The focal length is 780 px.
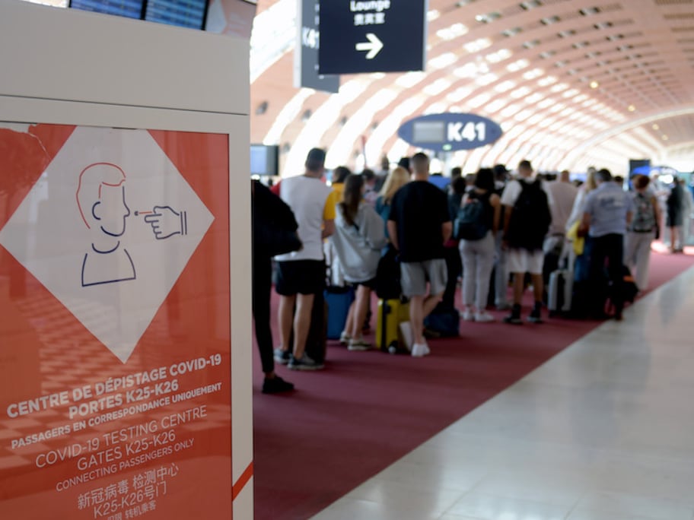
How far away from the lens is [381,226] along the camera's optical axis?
22.1 ft

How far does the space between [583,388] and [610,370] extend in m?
0.74

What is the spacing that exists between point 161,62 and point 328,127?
46.3m

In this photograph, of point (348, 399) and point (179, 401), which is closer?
point (179, 401)

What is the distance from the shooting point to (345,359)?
6.71 metres

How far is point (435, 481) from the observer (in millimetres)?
3930

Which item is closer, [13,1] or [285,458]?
[13,1]

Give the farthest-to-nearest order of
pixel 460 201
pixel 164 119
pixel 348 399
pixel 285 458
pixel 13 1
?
pixel 460 201 > pixel 348 399 > pixel 285 458 > pixel 164 119 > pixel 13 1

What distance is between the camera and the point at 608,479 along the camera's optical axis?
3995 millimetres

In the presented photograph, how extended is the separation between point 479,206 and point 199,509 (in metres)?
6.10

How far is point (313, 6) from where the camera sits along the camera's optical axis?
6.37m

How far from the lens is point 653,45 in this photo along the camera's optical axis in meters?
43.3

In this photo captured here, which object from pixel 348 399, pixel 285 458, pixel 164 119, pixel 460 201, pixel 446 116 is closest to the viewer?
pixel 164 119

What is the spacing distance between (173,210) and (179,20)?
2.96ft

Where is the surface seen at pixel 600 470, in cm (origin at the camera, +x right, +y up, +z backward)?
(133, -111, -413)

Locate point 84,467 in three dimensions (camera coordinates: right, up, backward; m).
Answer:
(-0.64, -0.51, -1.87)

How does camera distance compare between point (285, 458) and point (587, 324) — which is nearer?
point (285, 458)

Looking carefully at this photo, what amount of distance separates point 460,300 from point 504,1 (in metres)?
26.4

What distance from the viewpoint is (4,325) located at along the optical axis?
1.68 meters

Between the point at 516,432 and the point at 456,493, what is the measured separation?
1.08 m

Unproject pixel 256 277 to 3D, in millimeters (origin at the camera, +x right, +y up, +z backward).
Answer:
(-614, -121, -5237)

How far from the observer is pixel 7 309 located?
66.3 inches

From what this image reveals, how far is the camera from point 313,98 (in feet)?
147
